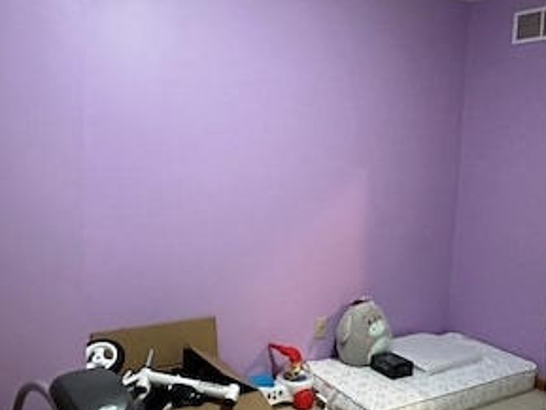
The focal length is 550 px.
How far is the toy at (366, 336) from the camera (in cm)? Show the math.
Opposite edges: (363, 297), (363, 366)
Actual span ≈ 36.3 cm
Span in pixels = 366 - 297 = 69 px
Depth = focal length · actual span / span in pixels = 550 · 36.3 / 69 = 289.3 cm
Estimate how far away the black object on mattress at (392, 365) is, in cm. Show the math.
Opposite edges: (371, 355), (411, 375)
Actual span ≈ 22.6 cm
Span in pixels = √((411 - 371)² + (375 - 355)²) = 45 px
Depth = focal length · actual span / span in pixels = 550 · 22.6 / 45 = 276.2 cm
